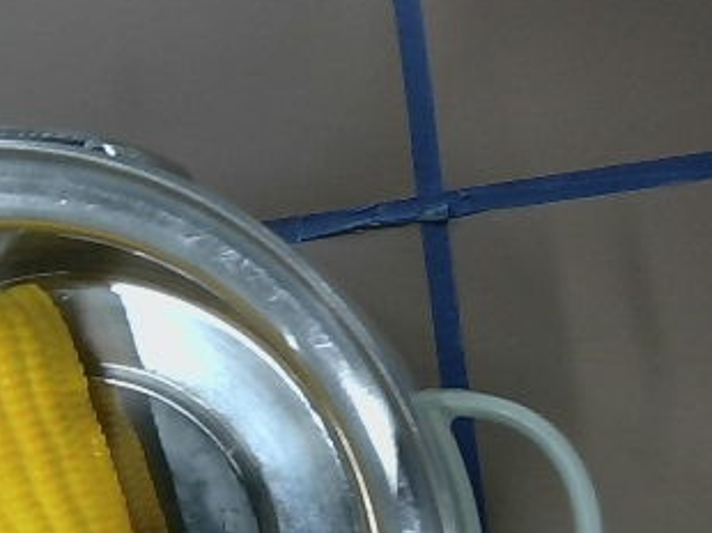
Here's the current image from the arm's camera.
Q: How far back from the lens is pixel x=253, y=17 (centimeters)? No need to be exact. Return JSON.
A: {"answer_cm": 40}
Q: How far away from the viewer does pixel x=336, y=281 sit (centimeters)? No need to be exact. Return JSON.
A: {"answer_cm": 39}
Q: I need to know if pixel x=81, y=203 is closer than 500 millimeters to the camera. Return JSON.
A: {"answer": true}
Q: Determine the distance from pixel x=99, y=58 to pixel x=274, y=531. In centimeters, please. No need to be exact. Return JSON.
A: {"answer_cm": 19}
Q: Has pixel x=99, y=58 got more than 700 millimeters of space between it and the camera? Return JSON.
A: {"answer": false}
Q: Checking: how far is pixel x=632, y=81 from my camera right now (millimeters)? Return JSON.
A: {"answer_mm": 393}
